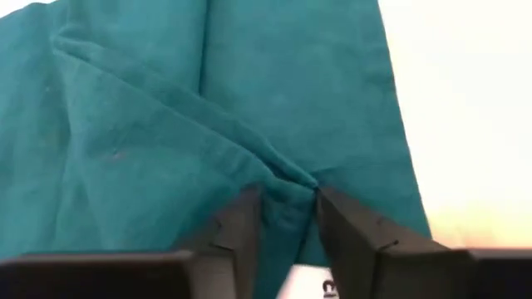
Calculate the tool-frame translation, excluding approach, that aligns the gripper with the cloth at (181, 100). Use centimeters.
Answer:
5.1 cm to the left, then 3.2 cm up
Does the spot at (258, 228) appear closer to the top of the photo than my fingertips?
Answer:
no
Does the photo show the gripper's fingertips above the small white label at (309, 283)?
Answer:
yes
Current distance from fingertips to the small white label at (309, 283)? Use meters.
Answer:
0.037 m
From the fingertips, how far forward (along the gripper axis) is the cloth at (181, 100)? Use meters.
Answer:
0.035 m
